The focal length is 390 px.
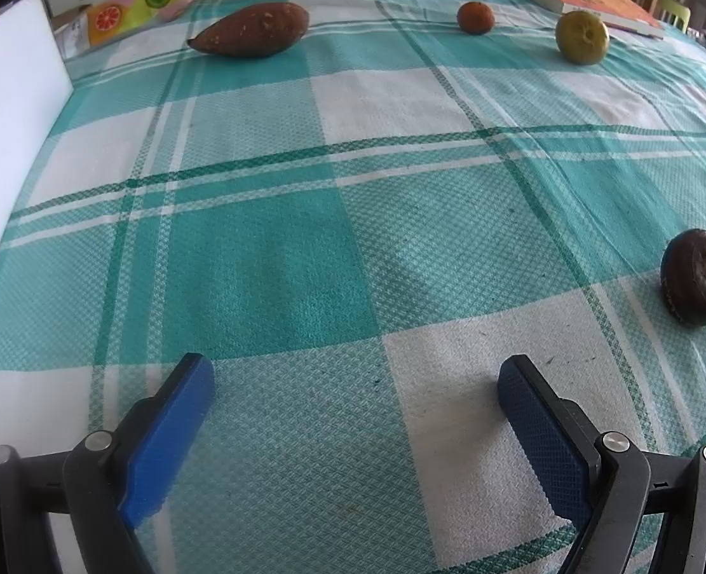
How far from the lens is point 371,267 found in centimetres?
13.9

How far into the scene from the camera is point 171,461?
80 millimetres

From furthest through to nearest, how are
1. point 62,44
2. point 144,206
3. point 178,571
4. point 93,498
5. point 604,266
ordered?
1. point 62,44
2. point 144,206
3. point 604,266
4. point 178,571
5. point 93,498

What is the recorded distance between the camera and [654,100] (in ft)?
0.732

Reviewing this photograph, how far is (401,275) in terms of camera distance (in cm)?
13.7

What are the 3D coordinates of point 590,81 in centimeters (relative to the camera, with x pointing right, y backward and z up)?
(18.4, -23.0, 15.4)

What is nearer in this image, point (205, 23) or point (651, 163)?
point (651, 163)

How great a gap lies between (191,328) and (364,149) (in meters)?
0.111

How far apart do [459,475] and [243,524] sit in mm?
62

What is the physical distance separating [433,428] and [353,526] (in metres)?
0.037

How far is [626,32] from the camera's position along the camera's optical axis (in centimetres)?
32.8

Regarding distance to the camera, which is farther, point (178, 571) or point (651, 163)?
point (651, 163)

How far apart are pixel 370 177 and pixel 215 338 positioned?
3.67 inches

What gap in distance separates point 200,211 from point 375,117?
0.333ft

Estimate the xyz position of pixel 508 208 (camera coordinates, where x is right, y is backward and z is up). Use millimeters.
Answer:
(66, -156, 33)

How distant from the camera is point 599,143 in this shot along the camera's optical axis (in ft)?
0.605

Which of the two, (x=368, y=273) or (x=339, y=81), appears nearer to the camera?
(x=368, y=273)

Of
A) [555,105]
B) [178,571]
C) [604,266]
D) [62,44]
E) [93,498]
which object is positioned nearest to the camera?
[93,498]

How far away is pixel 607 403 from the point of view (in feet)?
0.351

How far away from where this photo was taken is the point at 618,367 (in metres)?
0.114

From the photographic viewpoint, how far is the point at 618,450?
6.6cm

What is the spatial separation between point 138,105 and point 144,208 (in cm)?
10.8

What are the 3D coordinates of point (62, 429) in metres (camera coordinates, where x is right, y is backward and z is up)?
(-0.100, -0.103, -0.052)
